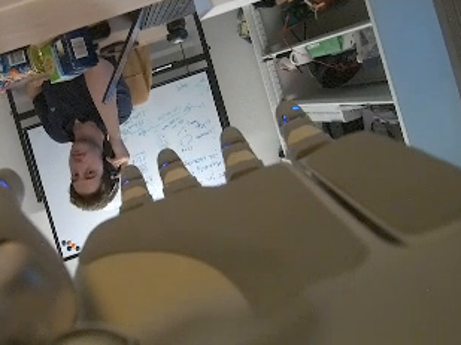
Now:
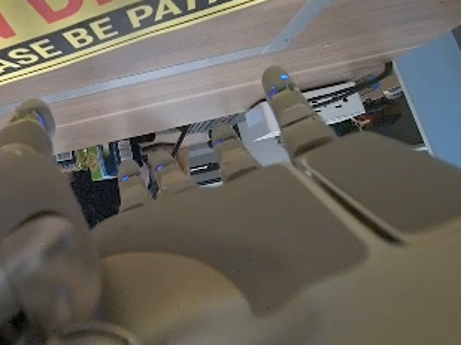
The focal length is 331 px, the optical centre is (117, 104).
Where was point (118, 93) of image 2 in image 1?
out of view
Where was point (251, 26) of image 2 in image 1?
out of view
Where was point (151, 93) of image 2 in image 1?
out of view
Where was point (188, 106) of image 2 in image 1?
out of view
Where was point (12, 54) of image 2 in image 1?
out of view
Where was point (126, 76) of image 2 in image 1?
out of view
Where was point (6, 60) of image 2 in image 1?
out of view
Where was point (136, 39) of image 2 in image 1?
out of view
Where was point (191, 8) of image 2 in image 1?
out of view
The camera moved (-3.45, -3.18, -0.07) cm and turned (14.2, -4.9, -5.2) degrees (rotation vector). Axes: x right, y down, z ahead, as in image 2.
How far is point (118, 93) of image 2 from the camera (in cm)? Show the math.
Same point in image 1: out of view, so can't triangulate
Depth ≈ 30.5 cm
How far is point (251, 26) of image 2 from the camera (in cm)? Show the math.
Same point in image 1: out of view, so can't triangulate
Depth ≈ 22.6 cm
